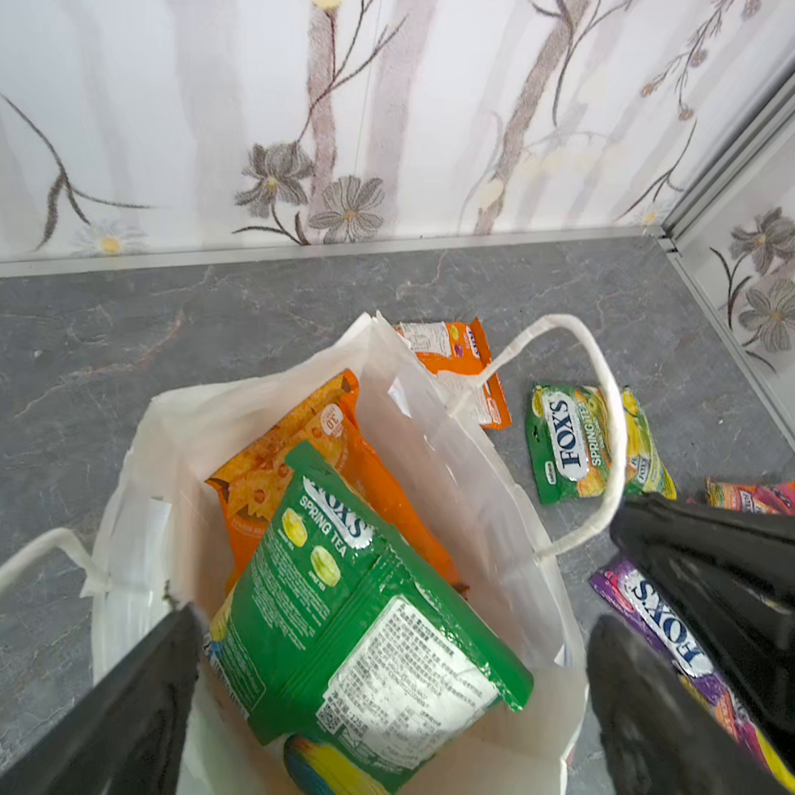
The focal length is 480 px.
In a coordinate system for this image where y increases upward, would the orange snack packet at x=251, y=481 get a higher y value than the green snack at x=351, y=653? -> yes
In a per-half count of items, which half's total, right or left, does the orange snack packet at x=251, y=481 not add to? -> right
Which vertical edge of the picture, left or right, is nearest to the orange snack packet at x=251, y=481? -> left
